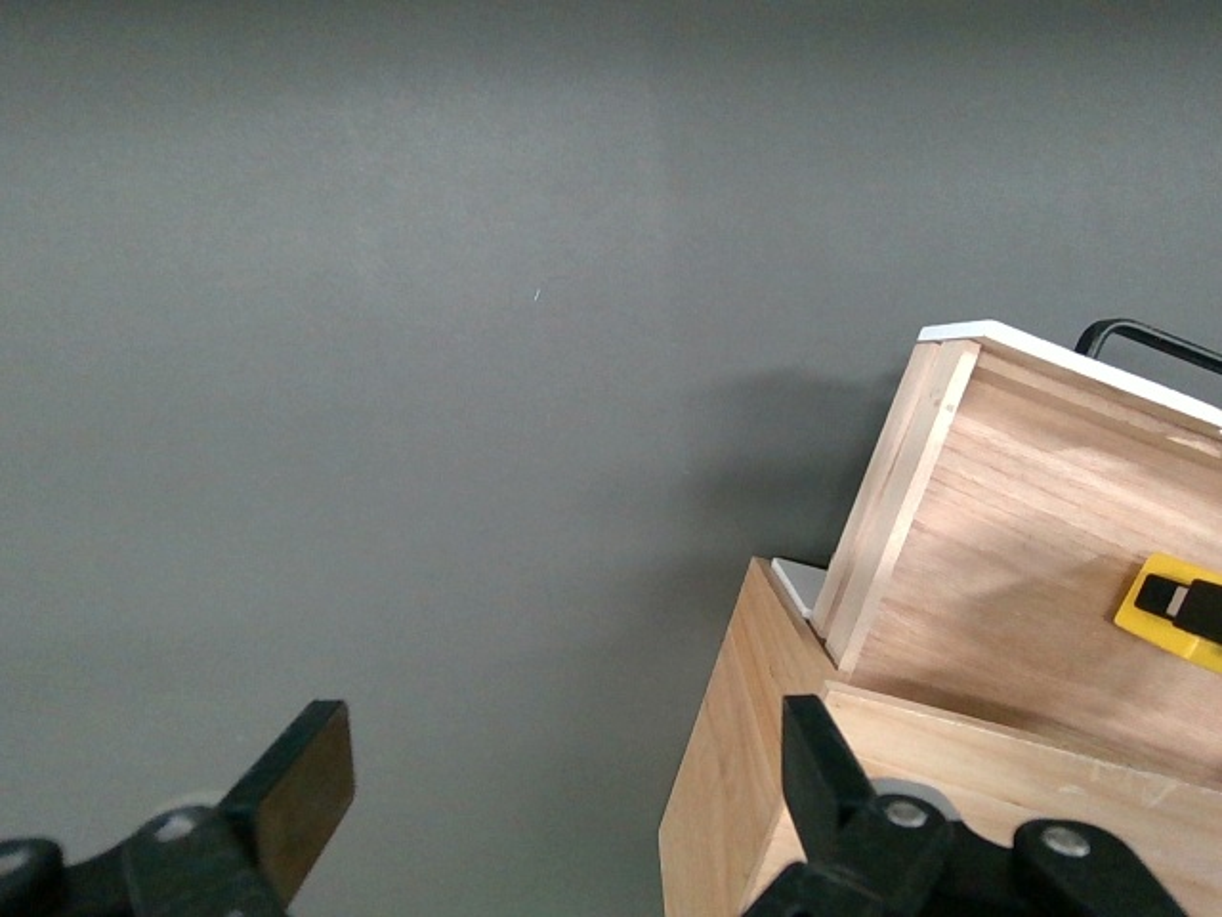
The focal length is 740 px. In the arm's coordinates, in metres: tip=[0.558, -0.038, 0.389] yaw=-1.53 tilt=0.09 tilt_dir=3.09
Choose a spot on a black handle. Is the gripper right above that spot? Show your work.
Black handle: at (1131, 329)
Spot straight below the gripper: (607, 454)
Gap right in the image ≈ 0.293 m
Gap up in the image ≈ 0.087 m
Image right, in the arm's axes = (cos(yaw), sin(yaw)) = (cos(-1.53), sin(-1.53)) = (0.041, -0.999)
Image up, in the arm's axes = (-sin(yaw), cos(yaw)) = (0.999, 0.041)
Move = gap right × image right + gap up × image up = 0.293 × (0.041, -0.999) + 0.087 × (0.999, 0.041) = (0.099, -0.289) m
Target = tip + move = (0.558, -0.038) + (0.099, -0.289) = (0.657, -0.327) m
Length of the move = √(0.099² + (-0.289)²) = 0.305 m
Lined up (within 0.02 m)? 0.305 ≥ 0.02, so no
